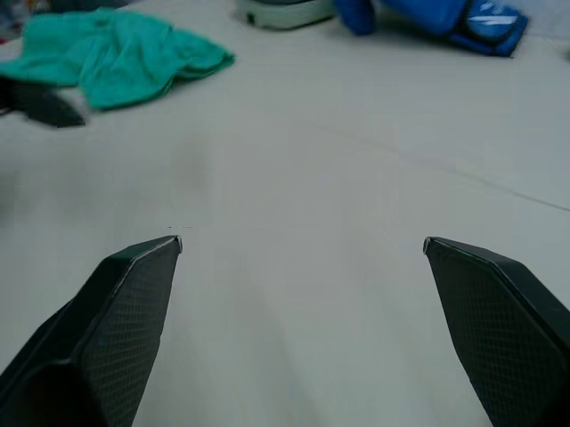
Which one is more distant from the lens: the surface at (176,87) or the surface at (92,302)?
surface at (176,87)

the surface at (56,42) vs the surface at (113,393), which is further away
surface at (56,42)

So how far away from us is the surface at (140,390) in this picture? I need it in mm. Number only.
73

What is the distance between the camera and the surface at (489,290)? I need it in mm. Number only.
71

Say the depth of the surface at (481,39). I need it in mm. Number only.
454

